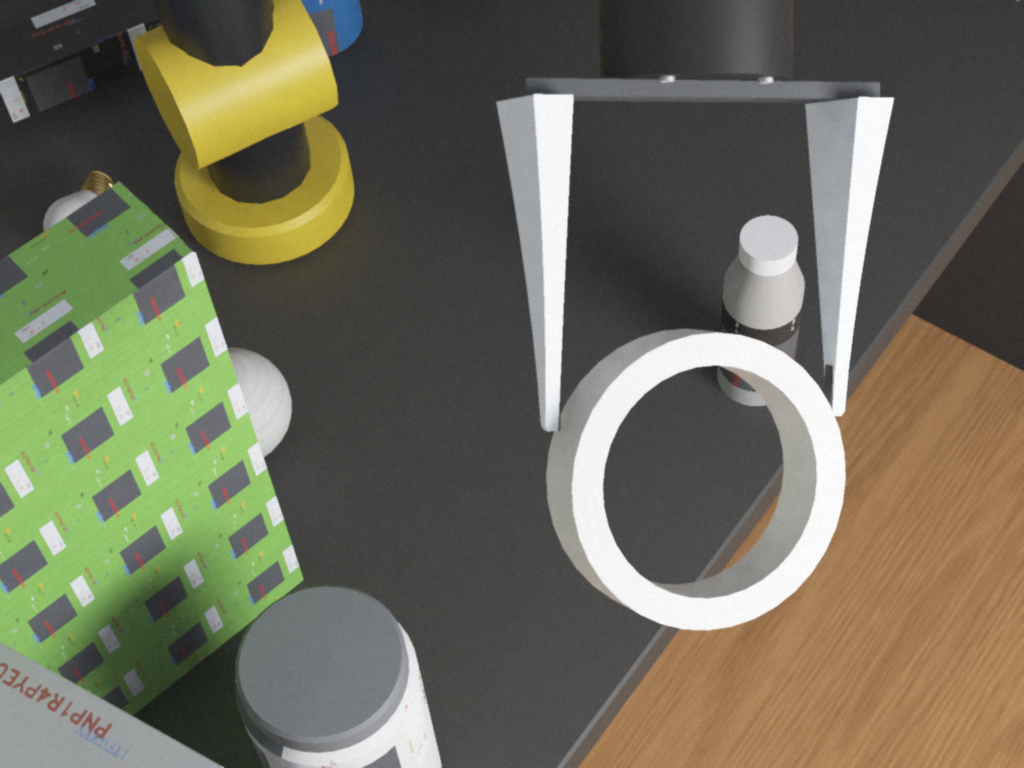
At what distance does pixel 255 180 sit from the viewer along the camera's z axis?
1.07 meters

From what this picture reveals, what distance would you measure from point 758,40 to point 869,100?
0.05 metres

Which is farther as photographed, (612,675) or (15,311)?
(612,675)

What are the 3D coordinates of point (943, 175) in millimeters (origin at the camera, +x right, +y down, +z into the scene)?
(269, -130, 1115)

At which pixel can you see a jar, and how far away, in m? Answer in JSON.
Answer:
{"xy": [333, 685], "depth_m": 0.787}

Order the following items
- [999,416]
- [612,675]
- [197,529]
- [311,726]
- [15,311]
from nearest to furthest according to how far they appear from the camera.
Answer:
[15,311], [311,726], [197,529], [612,675], [999,416]

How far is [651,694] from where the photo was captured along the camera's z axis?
1.60 metres

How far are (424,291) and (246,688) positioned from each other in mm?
360

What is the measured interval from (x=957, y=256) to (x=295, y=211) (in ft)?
2.74

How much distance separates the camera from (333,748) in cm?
78.1

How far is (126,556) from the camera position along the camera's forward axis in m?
0.84

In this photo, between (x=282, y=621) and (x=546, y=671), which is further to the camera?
(x=546, y=671)

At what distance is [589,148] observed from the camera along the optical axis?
1143 millimetres

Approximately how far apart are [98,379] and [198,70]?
0.30 meters

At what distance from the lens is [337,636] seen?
800mm

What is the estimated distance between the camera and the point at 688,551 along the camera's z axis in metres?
0.98

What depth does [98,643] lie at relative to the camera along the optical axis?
2.871 feet

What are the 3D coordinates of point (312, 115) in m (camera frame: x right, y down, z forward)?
(-0.116, -0.156, 1.040)
